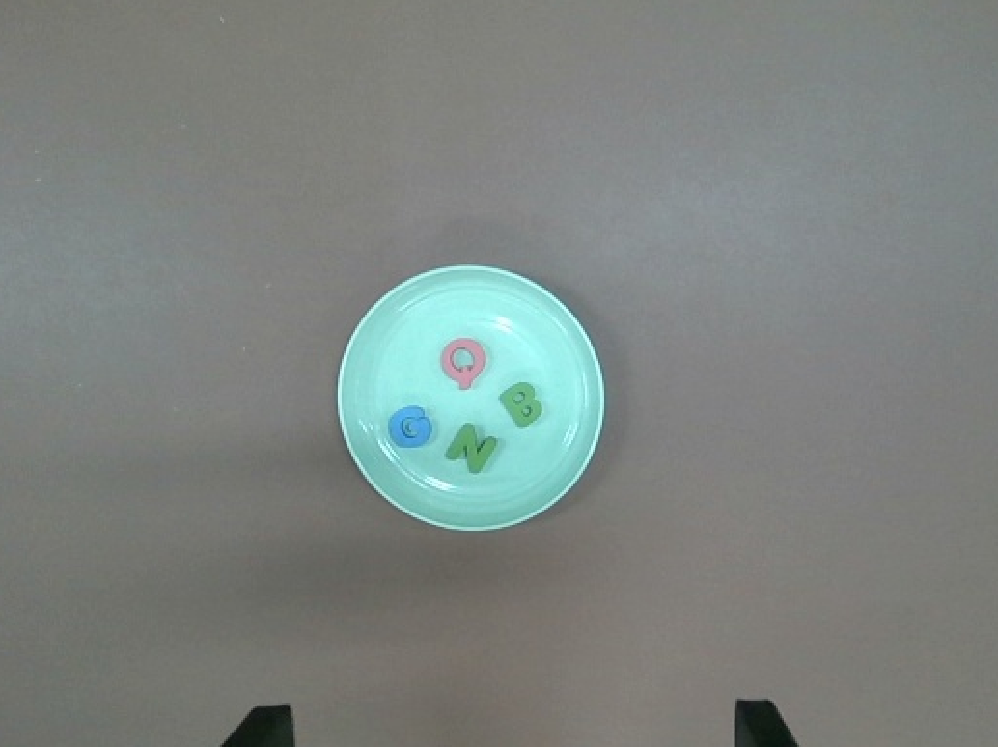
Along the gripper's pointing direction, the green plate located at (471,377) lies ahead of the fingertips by 42.0cm.
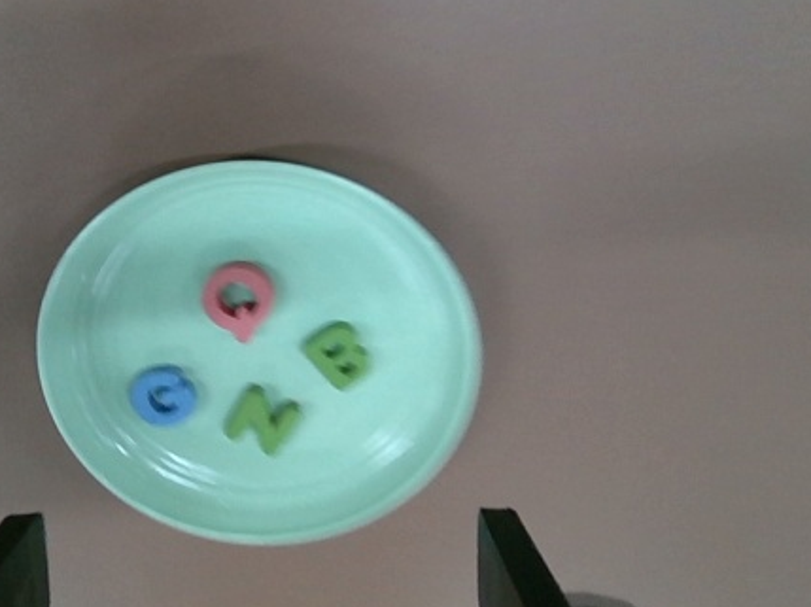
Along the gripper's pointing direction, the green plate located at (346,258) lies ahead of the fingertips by 17.6cm.
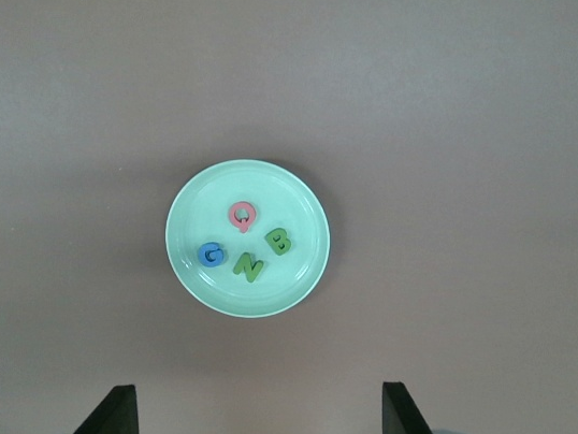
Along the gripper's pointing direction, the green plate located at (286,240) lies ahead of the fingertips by 35.6cm.
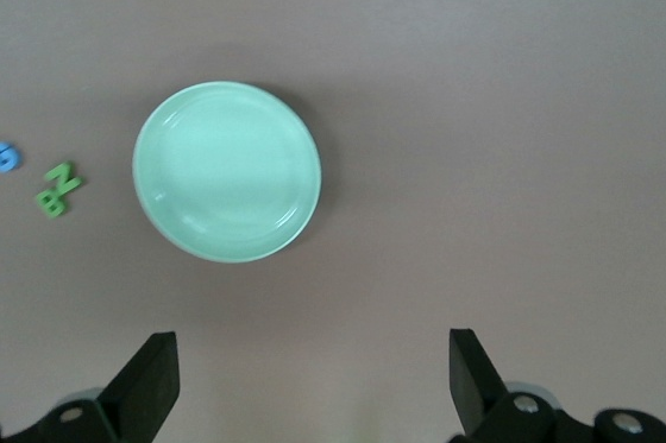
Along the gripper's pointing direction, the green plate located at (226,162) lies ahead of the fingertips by 35.0cm.
